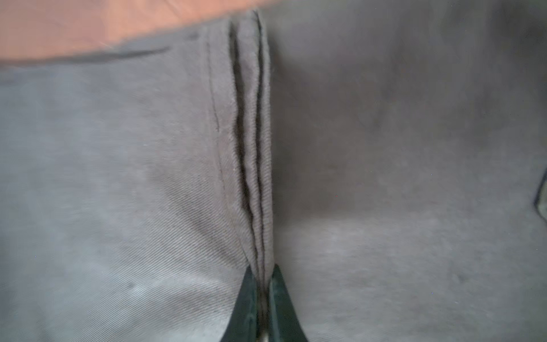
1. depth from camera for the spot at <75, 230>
117 mm or so.
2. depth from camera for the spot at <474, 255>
105 mm or so.
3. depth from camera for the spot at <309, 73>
118 mm or so.
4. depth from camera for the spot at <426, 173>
111 mm or so.
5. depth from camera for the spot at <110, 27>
137 mm or so.
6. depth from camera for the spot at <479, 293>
102 mm or so.
